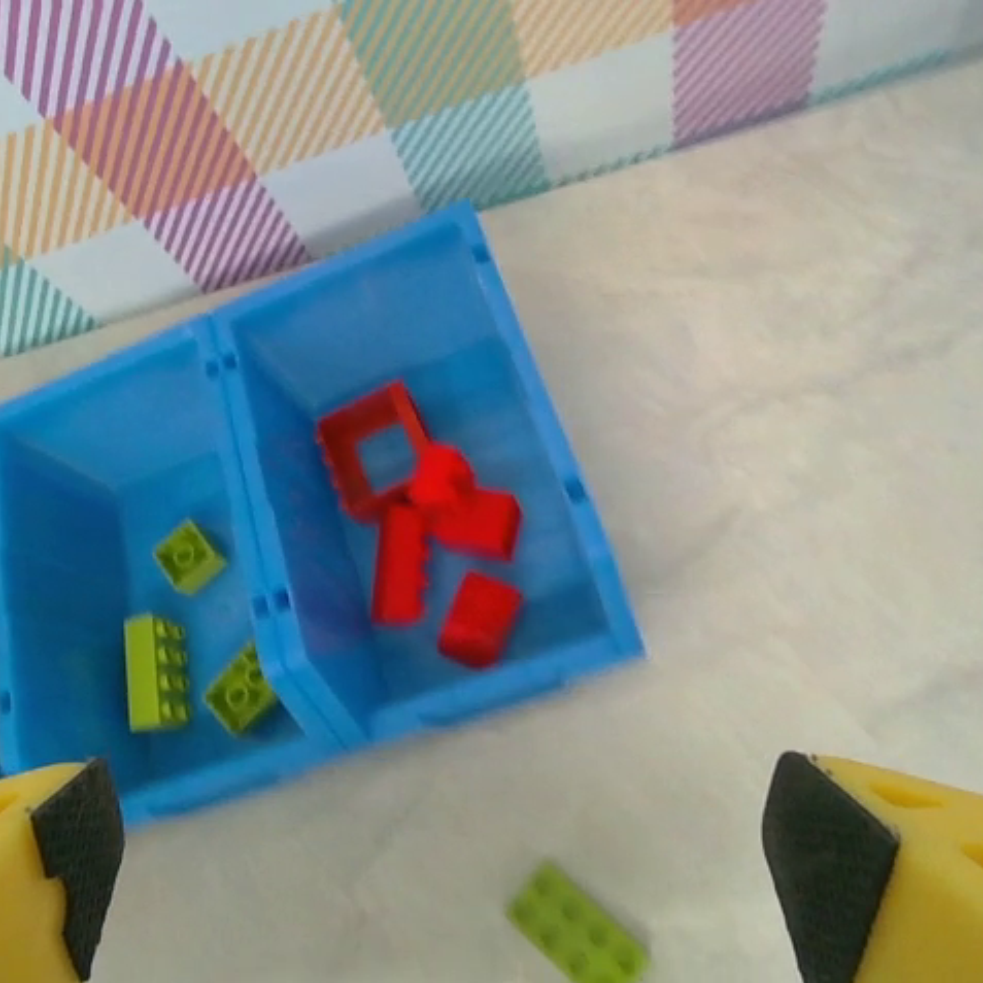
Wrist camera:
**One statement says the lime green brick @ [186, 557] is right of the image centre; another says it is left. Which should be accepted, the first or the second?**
The second.

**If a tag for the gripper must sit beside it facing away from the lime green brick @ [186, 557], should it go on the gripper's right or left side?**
Right.

